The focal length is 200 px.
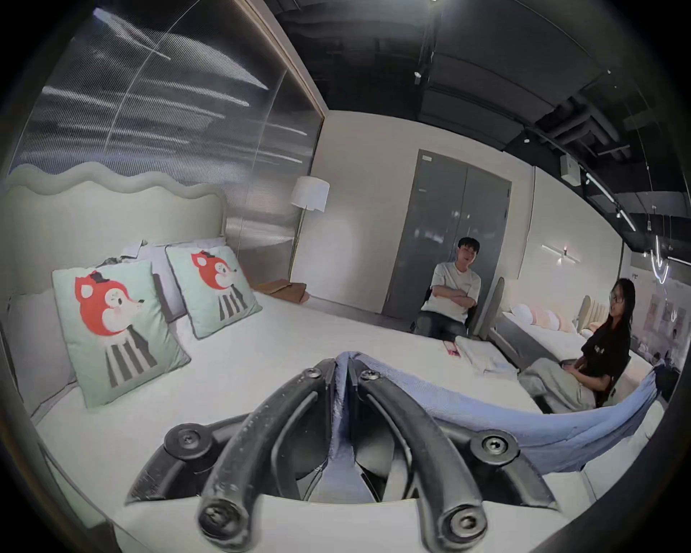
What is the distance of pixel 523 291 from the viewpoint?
2142 millimetres

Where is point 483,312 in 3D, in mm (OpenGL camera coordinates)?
(1987, -521, -2504)

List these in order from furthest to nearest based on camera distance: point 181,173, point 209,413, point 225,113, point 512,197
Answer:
1. point 512,197
2. point 225,113
3. point 181,173
4. point 209,413

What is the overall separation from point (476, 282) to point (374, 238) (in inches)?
55.39

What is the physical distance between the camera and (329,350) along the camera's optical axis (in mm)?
826

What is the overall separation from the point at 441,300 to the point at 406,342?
71.5cm

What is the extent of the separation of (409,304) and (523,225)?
208.2cm

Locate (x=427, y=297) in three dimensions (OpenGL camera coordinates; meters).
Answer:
(0.720, -0.188, -1.717)

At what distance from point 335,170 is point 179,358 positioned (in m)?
2.67

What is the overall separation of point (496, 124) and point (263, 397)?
317.4 cm

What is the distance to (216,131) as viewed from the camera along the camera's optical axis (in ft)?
3.04

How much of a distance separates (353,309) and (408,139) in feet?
8.08

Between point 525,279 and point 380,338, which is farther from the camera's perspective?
point 525,279

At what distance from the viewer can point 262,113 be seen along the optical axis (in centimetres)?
127.0

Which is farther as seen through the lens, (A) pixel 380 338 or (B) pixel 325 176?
(B) pixel 325 176

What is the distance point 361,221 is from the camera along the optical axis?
2.58 meters

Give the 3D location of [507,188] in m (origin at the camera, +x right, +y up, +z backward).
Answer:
(2.273, 1.232, -2.115)

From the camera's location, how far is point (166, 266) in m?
0.65

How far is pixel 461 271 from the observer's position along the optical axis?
1597mm

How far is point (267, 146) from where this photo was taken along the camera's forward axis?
1.52 meters

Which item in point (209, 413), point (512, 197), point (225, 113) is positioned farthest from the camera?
point (512, 197)

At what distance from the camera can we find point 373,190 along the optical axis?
248.2cm

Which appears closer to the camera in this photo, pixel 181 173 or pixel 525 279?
pixel 181 173
